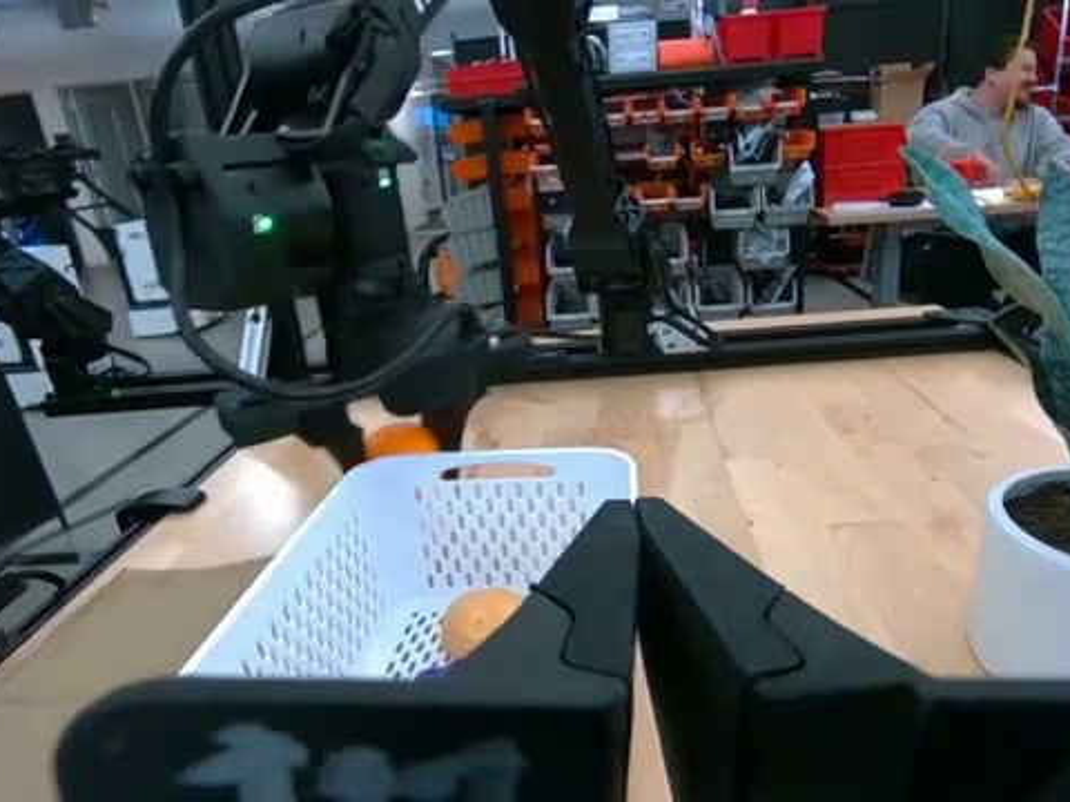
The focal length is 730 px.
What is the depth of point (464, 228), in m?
2.556
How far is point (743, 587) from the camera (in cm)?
7.4
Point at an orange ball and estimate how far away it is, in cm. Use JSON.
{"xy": [402, 437], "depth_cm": 42.5}
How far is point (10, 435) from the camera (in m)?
2.074
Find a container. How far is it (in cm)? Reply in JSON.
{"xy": [426, 531], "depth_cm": 37.8}
